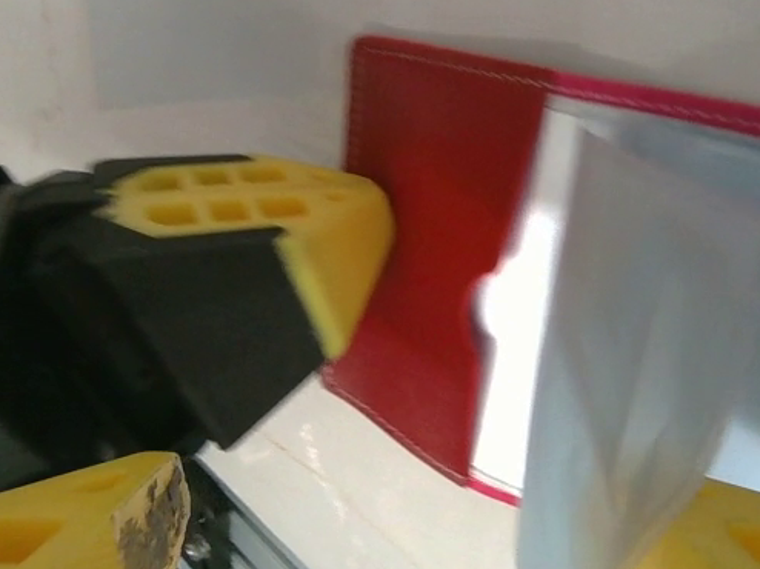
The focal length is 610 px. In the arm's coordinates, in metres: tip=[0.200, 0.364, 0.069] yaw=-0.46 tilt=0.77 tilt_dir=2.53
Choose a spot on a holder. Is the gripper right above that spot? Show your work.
Holder: at (431, 205)
Spot straight below the gripper: (559, 361)
Gap right in the image ≈ -0.038 m
Gap up in the image ≈ 0.027 m
Image right, in the arm's axes = (cos(yaw), sin(yaw)) = (cos(-0.46), sin(-0.46)) = (0.896, -0.444)
Image up, in the arm's axes = (-sin(yaw), cos(yaw)) = (0.444, 0.896)
Move = gap right × image right + gap up × image up = -0.038 × (0.896, -0.444) + 0.027 × (0.444, 0.896) = (-0.022, 0.041) m
Goal = tip + move = (0.200, 0.364) + (-0.022, 0.041) = (0.178, 0.405) m
Length of the move = √((-0.022)² + 0.041²) = 0.047 m
Lined up (within 0.02 m)? 0.047 ≥ 0.02, so no
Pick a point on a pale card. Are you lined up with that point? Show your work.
Pale card: at (631, 389)
Spot straight below the gripper: (559, 361)
Gap right in the image ≈ 0.018 m
Gap up in the image ≈ 0.002 m
Image right, in the arm's axes = (cos(yaw), sin(yaw)) = (cos(-0.46), sin(-0.46)) = (0.896, -0.444)
Image up, in the arm's axes = (-sin(yaw), cos(yaw)) = (0.444, 0.896)
Move = gap right × image right + gap up × image up = 0.018 × (0.896, -0.444) + 0.002 × (0.444, 0.896) = (0.017, -0.006) m
Goal = tip + move = (0.200, 0.364) + (0.017, -0.006) = (0.217, 0.358) m
Length of the move = √(0.017² + (-0.006)²) = 0.018 m
Lined up (within 0.02 m)? 0.018 < 0.02, so yes
